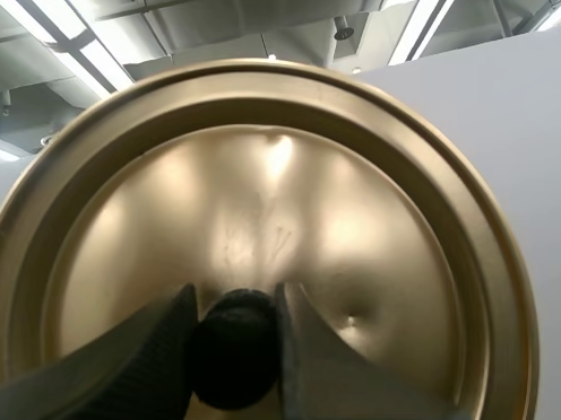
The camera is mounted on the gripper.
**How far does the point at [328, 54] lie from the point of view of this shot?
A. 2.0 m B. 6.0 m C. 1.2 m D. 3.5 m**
D.

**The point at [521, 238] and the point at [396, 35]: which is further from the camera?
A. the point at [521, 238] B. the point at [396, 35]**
B.

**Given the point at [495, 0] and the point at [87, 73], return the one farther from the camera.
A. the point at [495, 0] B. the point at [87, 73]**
A.

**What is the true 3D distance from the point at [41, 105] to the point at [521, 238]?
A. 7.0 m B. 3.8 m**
B.

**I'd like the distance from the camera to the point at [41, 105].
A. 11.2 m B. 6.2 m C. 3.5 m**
C.

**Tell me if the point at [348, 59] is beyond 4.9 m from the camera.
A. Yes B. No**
B.

